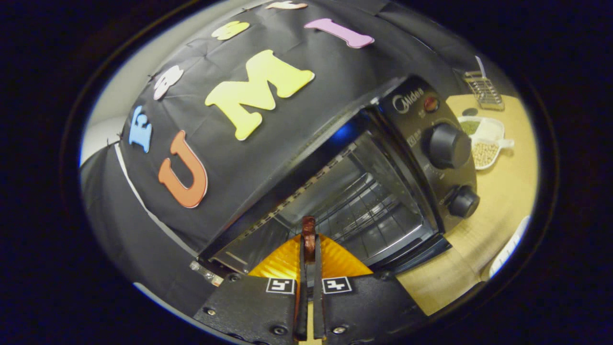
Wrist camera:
Q: I'd like the distance from the camera to the spot at pixel (414, 130). [centimetres] Leave out the unit.
A: 7.6
Q: Which sits closer to the camera, the spot at pixel (366, 108) or the spot at pixel (431, 226), in this frame?
A: spot at pixel (366, 108)
Q: Estimate the distance from the camera to the spot at pixel (278, 77). [centimetres] Leave out the unit.
A: 41.5
Q: How distant is the spot at pixel (366, 108) from the spot at pixel (360, 266)? [centimetres] Leave out the unit.
A: 11.5
Q: Now find how far the spot at pixel (436, 212) is from the spot at pixel (414, 130). [centimetres] Leave out the unit.
A: 9.4
Q: So how far is the spot at pixel (431, 226) from the spot at pixel (210, 158)? [centimetres] Leave out the unit.
A: 62.7
Q: Quick one: depth of the spot at pixel (360, 266)? [centimetres] Leave out the unit.
A: 8.1
